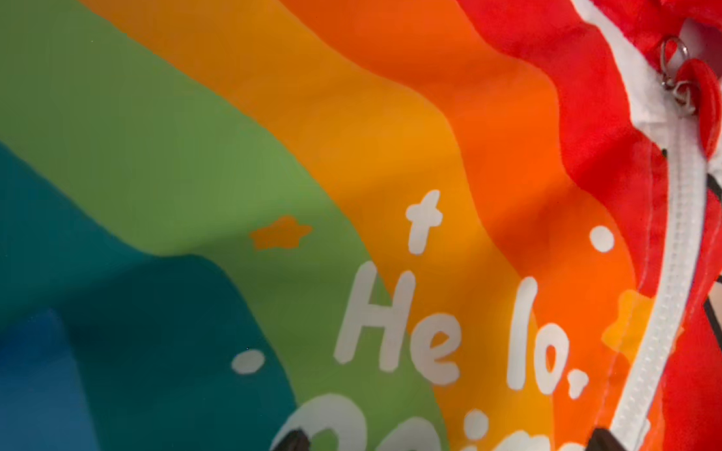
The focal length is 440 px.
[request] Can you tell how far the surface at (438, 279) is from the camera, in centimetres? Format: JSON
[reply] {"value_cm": 11.1}
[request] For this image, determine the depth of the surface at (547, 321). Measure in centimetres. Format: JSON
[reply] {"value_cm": 11.7}
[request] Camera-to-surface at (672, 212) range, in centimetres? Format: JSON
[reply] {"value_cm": 12.6}
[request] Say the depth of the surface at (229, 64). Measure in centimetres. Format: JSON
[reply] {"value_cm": 10.4}
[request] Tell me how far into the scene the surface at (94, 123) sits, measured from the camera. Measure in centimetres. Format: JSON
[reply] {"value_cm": 9.9}
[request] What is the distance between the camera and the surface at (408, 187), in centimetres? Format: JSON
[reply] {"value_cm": 11.2}
